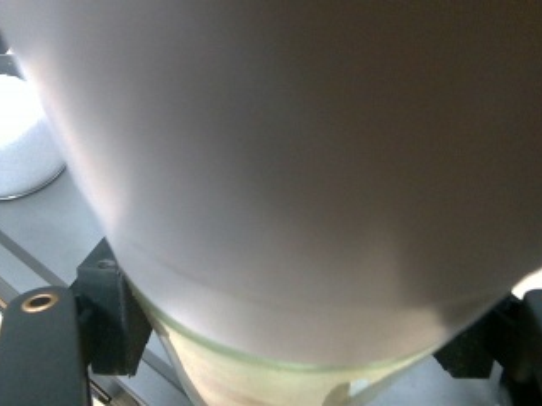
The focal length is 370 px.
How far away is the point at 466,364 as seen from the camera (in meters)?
0.081

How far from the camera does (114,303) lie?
0.069m

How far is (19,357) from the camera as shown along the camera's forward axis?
0.050m

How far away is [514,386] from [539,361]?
14 millimetres

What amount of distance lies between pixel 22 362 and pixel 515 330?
3.27 inches

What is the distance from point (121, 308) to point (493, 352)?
7.4 cm

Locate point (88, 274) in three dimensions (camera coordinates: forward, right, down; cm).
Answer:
(7.0, -3.6, 1.4)

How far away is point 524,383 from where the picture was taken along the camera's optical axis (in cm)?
6.9

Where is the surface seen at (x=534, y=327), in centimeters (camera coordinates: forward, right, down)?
(6.5, 4.4, 2.1)

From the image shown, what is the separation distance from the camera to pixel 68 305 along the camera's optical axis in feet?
0.202

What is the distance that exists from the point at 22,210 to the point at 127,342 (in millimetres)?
153

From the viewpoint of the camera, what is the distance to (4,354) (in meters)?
0.051

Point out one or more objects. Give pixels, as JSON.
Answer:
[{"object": "jar", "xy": [290, 170]}]

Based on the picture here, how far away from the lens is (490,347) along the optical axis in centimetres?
7.7

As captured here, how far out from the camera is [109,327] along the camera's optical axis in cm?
6.9
